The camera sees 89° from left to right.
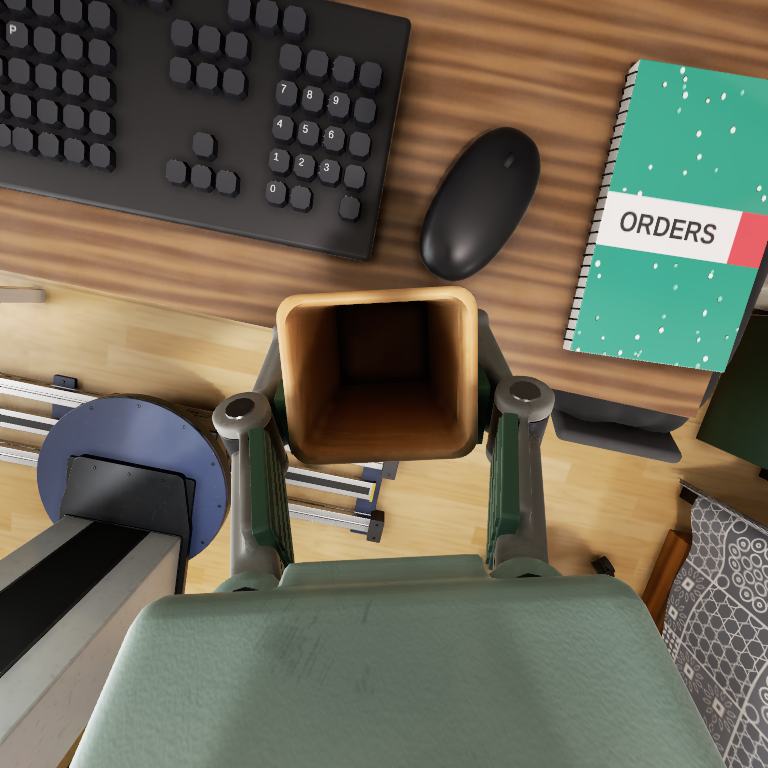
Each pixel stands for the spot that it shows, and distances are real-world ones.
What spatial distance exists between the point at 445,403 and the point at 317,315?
55mm

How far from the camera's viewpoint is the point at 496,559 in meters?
0.078

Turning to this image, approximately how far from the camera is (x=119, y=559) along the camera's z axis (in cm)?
78.6

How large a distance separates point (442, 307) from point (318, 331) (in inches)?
1.75

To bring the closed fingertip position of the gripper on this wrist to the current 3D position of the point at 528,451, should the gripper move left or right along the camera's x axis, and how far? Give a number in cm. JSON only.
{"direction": "right", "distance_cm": 3.3}

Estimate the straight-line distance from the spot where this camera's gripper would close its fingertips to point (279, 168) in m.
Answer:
0.209

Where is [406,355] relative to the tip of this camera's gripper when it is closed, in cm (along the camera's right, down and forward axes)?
(1.2, -0.6, 5.2)

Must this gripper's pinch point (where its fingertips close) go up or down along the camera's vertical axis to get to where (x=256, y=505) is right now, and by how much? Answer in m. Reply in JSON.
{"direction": "down", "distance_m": 0.033}

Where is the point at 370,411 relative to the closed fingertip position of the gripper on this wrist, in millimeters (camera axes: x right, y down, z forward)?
(-4, 18, 6)

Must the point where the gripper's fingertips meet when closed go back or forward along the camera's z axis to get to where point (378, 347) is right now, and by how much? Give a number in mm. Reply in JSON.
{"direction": "forward", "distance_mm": 51}

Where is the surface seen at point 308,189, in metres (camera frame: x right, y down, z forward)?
(-0.054, -0.138, 0.274)

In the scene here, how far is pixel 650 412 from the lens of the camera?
1.886 feet

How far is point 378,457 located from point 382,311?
3.85 inches

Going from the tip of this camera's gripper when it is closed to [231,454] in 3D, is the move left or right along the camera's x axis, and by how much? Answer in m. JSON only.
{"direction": "left", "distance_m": 0.041}

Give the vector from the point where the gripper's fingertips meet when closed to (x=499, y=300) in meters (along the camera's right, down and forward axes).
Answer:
(0.092, -0.058, 0.170)

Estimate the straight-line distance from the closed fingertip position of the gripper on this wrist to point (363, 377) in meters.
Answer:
0.056

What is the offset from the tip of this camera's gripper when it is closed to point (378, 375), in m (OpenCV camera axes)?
(-0.002, 0.004, 0.054)

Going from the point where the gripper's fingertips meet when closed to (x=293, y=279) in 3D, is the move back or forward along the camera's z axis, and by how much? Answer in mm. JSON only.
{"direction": "forward", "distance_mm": 167}

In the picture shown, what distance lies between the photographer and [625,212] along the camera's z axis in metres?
0.280

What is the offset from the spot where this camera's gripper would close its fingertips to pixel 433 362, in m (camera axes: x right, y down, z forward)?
(0.023, -0.002, 0.035)
